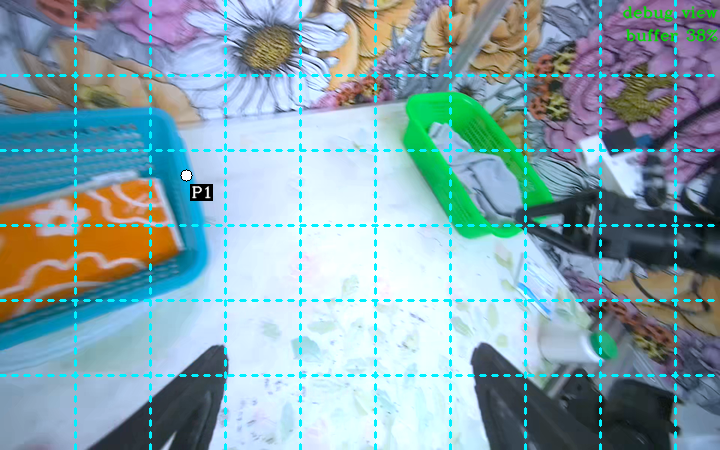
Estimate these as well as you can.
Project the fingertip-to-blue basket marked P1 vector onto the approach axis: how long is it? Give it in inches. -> 10.4 inches.
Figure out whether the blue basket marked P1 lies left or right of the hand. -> Left.
